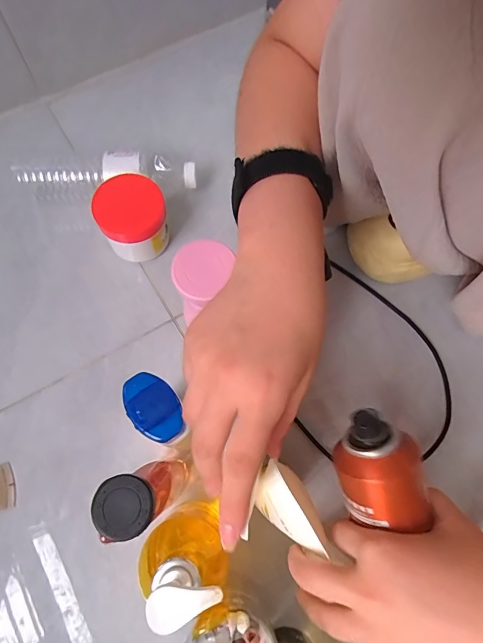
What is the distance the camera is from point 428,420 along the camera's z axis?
1.377ft

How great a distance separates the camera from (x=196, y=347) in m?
0.199

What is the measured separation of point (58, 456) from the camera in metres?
0.388

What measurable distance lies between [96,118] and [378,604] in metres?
0.649

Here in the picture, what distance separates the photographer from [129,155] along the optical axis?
47.0cm

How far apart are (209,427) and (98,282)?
0.364 metres

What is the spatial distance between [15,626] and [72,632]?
0.054 metres

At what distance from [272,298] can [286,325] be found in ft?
0.055

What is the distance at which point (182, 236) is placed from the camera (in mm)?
504

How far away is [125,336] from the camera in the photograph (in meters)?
0.441

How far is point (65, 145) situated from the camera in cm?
54.0

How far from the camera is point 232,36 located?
622 mm

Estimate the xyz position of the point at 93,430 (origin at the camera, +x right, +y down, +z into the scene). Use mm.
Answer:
(-162, 121, 397)

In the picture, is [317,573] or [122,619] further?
[122,619]

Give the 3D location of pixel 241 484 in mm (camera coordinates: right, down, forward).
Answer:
(0, 76, 168)

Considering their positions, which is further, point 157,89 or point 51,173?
point 157,89

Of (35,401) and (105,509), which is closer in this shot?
(105,509)

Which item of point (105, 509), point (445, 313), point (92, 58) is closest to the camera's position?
point (105, 509)

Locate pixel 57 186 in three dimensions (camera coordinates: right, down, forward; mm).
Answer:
(-234, -171, 476)

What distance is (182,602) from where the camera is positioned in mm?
196

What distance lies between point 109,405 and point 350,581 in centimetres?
29.9

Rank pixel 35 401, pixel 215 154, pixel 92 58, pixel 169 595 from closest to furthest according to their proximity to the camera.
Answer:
pixel 169 595, pixel 35 401, pixel 215 154, pixel 92 58

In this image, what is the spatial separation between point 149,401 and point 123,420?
16.2 centimetres
